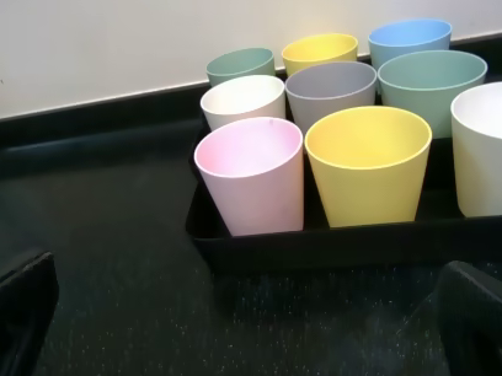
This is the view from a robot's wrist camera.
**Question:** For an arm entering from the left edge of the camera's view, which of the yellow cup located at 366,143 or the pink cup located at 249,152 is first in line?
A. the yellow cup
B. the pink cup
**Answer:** B

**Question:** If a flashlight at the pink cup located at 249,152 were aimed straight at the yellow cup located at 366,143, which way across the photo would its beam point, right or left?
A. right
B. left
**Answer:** A

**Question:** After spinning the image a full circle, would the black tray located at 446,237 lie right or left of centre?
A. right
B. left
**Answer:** A

